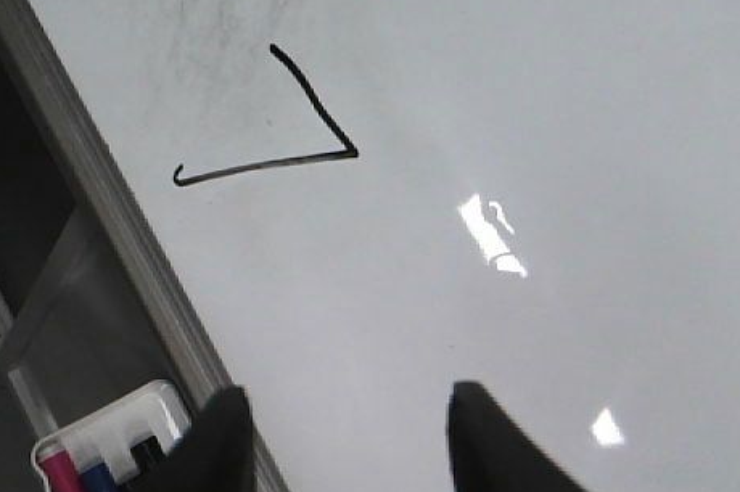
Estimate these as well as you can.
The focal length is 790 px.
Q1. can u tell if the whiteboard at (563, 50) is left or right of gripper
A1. right

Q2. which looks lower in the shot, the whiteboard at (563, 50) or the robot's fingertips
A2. the robot's fingertips

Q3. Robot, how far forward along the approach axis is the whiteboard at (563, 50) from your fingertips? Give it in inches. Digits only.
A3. 7.8

